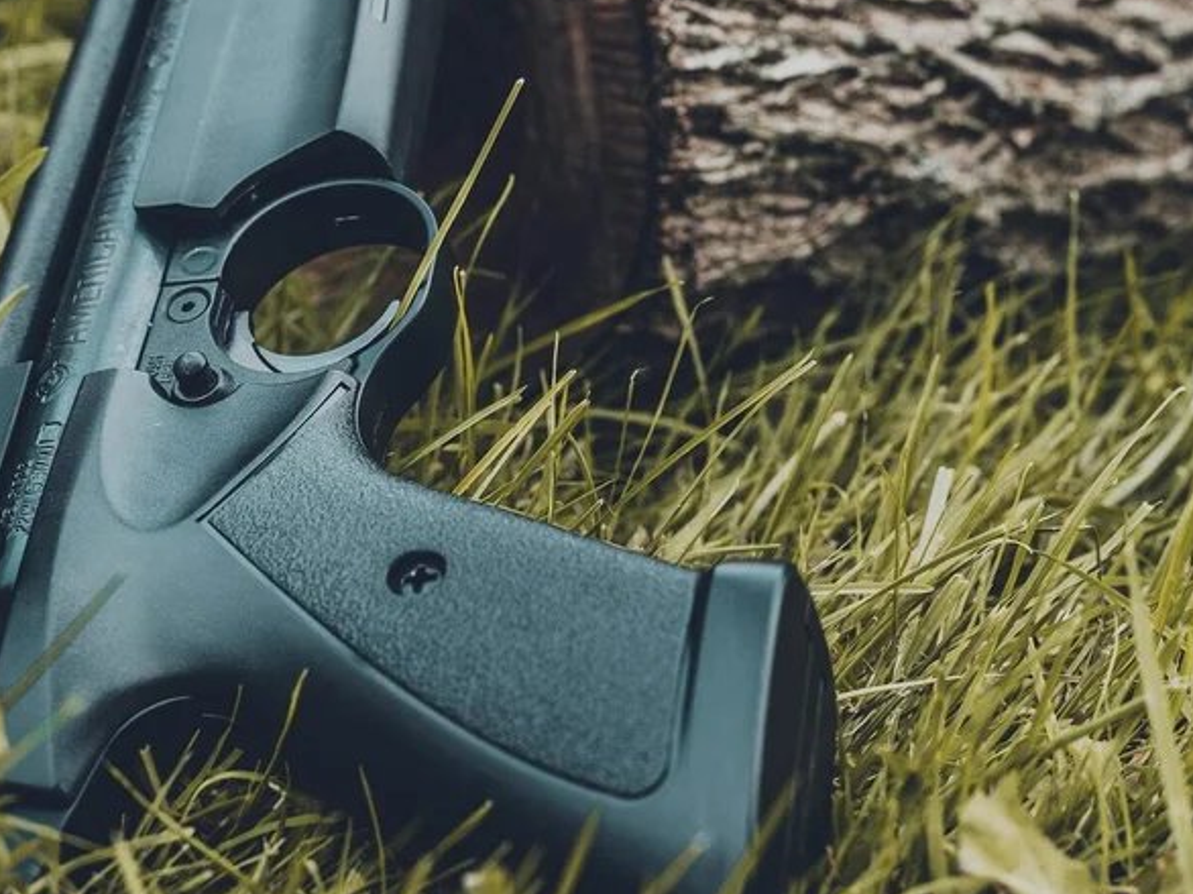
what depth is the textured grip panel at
I'd say 0.403 m.
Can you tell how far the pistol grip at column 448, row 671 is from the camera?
Roughly 0.399 m from the viewpoint.
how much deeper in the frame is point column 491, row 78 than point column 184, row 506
Estimated 0.137 m.
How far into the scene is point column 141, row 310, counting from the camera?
Point column 141, row 310 sits about 0.461 m away.
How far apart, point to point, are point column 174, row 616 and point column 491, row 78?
The distance is about 0.181 m.
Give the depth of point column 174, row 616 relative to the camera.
Estimated at 0.415 m.
